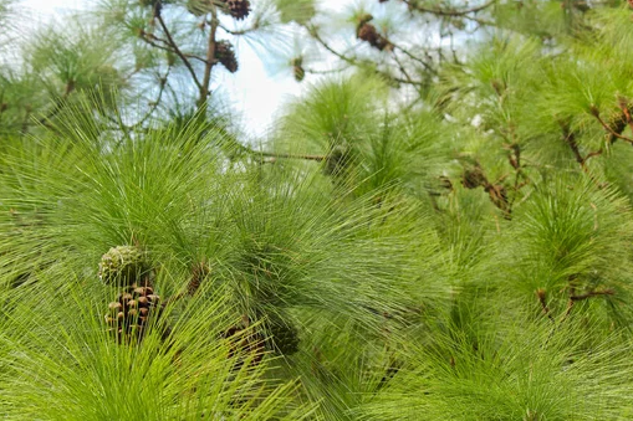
Q: Estimate the physical length of the brown pine cone at [133, 313] from the picture.
[A] 69cm
[B] 7cm
[C] 32cm
[D] 15cm
A: [B] 7cm
Q: At what distance from the camera does the brown pine cone at [133, 313] appear?
[A] 70cm
[B] 145cm
[C] 49cm
[D] 101cm
A: [B] 145cm
